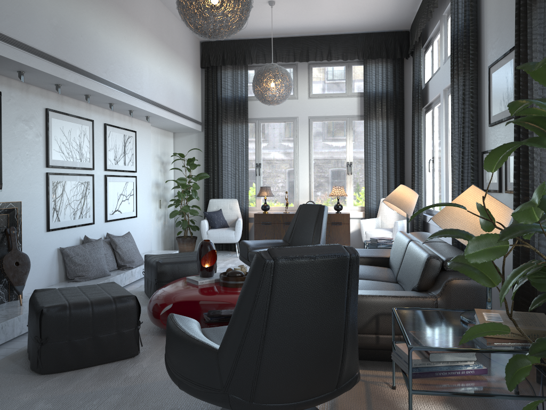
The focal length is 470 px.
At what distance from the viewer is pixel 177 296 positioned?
3217mm

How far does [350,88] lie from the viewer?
7.24 metres

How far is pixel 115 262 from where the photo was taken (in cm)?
493

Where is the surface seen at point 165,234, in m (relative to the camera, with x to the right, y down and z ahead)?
(-1.66, 0.74, 7.25)

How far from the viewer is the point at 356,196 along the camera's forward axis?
726 centimetres

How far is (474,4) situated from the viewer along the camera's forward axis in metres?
3.89

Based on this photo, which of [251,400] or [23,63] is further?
[23,63]

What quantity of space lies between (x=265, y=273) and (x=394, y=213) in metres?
5.57

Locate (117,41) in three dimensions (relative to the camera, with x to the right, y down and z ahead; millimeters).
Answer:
(-1543, -1434, 4690)

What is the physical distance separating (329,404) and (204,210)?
548cm

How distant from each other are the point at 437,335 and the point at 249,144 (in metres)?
5.79

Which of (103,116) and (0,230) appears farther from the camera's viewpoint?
(103,116)

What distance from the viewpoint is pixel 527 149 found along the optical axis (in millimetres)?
2703

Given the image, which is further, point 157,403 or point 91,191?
point 91,191

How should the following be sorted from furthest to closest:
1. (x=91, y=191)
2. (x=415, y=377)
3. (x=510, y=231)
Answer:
(x=91, y=191) > (x=415, y=377) > (x=510, y=231)

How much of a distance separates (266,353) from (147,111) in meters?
4.35

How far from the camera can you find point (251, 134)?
749 centimetres

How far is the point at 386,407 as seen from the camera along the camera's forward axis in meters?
2.18

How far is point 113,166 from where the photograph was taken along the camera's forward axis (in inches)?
211

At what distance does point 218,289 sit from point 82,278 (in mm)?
1747

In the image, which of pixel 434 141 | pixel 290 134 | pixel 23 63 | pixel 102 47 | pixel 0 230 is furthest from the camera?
pixel 290 134

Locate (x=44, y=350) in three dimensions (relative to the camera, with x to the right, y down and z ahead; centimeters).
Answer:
(-124, 89, 257)

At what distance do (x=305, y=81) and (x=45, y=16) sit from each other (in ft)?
14.5
